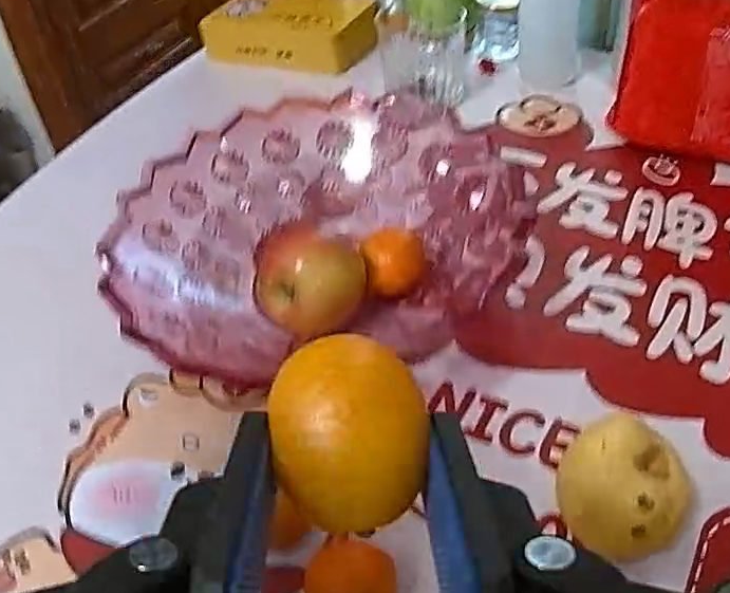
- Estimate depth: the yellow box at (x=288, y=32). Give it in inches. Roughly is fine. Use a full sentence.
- The yellow box at (x=288, y=32) appears at a camera distance of 25 inches.
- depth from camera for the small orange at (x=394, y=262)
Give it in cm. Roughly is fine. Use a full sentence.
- Looking through the camera, the small orange at (x=394, y=262) is about 41 centimetres away.
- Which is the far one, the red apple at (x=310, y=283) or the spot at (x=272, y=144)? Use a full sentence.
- Comparing how far the red apple at (x=310, y=283) and the spot at (x=272, y=144) are from the camera, the farther is the spot at (x=272, y=144).
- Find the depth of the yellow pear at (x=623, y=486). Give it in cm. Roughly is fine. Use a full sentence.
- From the lens, the yellow pear at (x=623, y=486) is about 27 centimetres away.
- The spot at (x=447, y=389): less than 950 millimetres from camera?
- yes
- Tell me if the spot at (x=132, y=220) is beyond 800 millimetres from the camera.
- no
